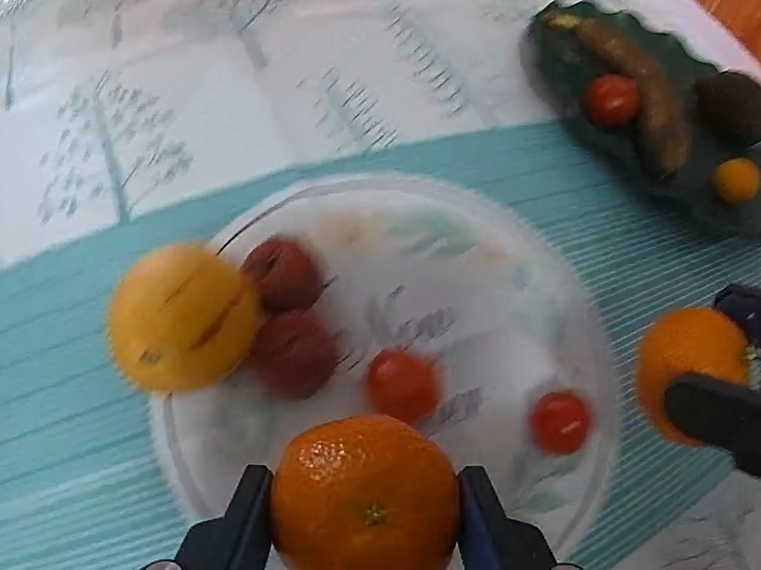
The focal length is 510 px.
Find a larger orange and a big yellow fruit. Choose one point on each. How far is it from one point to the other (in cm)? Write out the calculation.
Larger orange: pixel (362, 502), depth ≈ 9.9 cm
Big yellow fruit: pixel (185, 313), depth ≈ 15.0 cm
Difference in the image plane ≈ 6.9 cm
Depth difference = 15.0 - 9.9 = 5.1 cm
Straight-line distance = √(difference in the image plane² + depth difference²) = √(6.9² + 5.1²) = 8.6 cm
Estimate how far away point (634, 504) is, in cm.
19.3
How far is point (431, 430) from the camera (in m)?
0.196
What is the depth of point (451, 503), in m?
0.107
